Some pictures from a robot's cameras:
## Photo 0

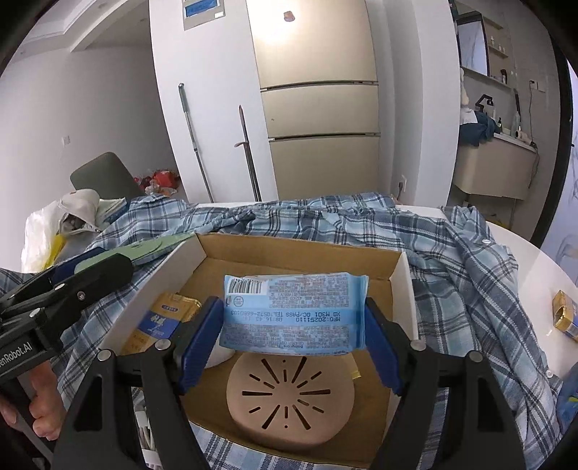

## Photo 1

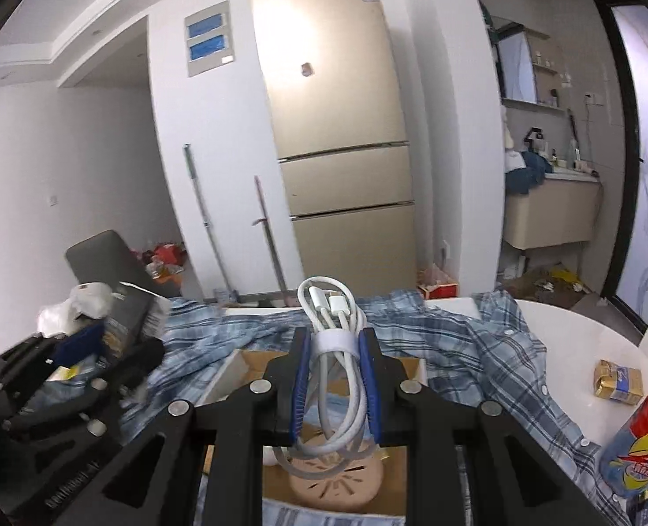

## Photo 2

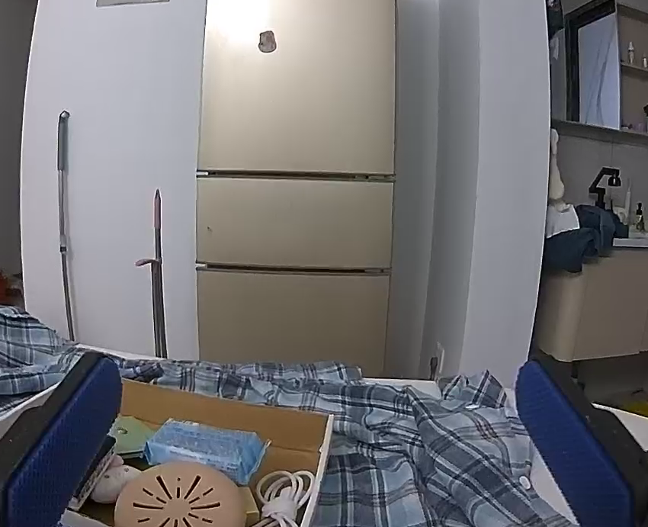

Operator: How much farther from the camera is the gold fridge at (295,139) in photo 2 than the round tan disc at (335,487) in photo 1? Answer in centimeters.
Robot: 100.8
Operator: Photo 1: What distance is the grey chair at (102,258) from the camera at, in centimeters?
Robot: 81.3
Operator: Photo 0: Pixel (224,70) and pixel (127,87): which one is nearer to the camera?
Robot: pixel (224,70)
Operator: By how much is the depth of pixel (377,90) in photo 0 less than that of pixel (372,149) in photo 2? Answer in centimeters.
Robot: 44.3
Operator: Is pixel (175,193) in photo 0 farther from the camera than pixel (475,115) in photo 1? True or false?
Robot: true
